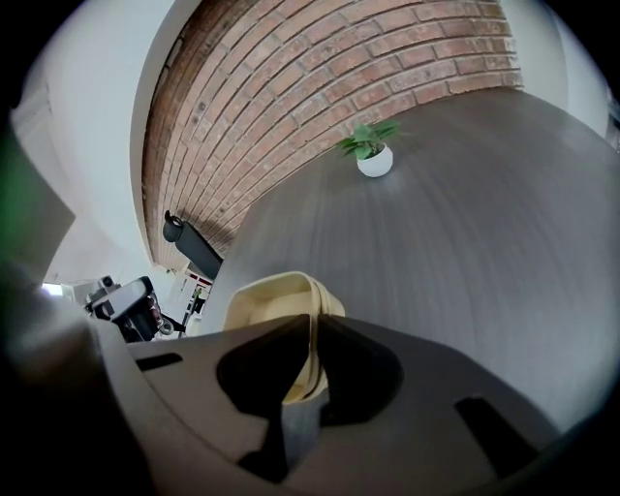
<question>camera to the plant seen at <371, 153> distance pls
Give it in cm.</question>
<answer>about 20.4 centimetres</answer>
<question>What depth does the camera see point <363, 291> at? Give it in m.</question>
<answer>about 0.156 metres</answer>
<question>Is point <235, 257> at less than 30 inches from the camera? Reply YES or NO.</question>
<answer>YES</answer>
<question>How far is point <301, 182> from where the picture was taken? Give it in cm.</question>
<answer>about 43.7 centimetres</answer>
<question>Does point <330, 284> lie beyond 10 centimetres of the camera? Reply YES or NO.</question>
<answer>YES</answer>
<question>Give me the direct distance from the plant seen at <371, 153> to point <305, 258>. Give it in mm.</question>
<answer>about 202 millimetres</answer>
